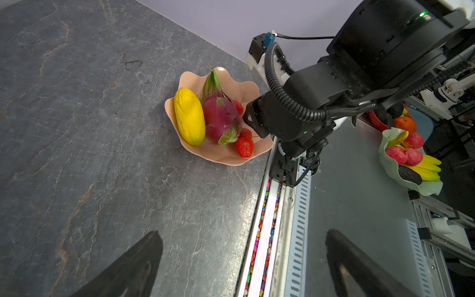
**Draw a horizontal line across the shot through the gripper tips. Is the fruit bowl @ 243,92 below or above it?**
Above.

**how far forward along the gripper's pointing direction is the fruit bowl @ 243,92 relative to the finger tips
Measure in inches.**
About 15.8 inches.

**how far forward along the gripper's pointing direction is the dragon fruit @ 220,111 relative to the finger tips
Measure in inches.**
About 10.6 inches.

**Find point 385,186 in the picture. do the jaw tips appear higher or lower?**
Lower.

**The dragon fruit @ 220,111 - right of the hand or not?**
No.

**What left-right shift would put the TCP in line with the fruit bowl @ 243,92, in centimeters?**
1.6 centimeters right.

